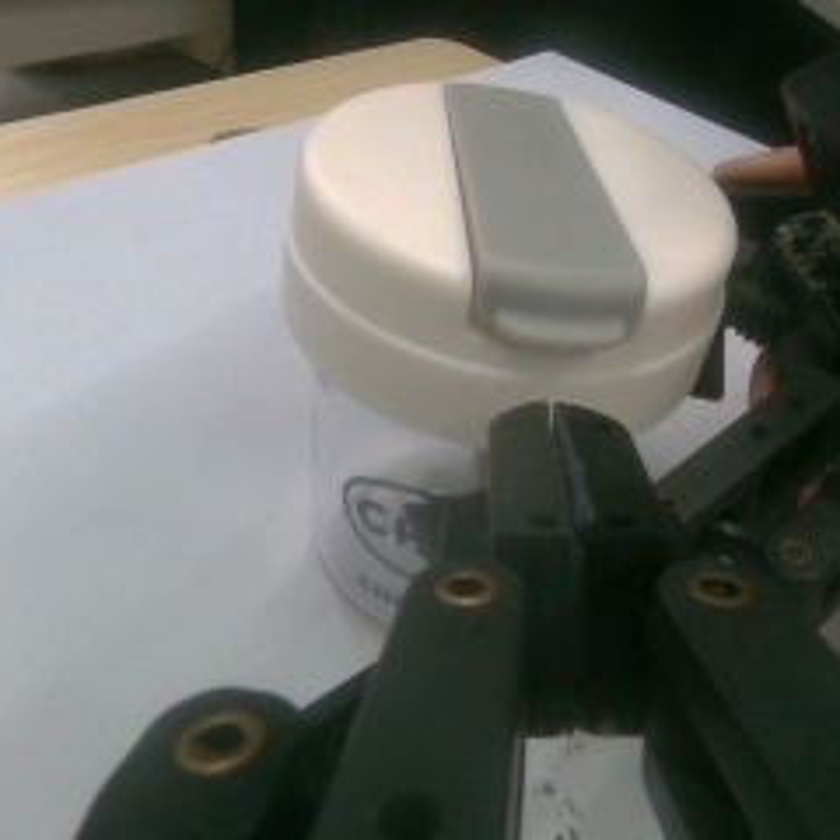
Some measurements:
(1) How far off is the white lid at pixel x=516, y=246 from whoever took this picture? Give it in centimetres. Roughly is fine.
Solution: Approximately 12 centimetres.
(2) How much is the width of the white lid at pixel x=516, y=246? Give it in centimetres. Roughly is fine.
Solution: I'd say 8 centimetres.
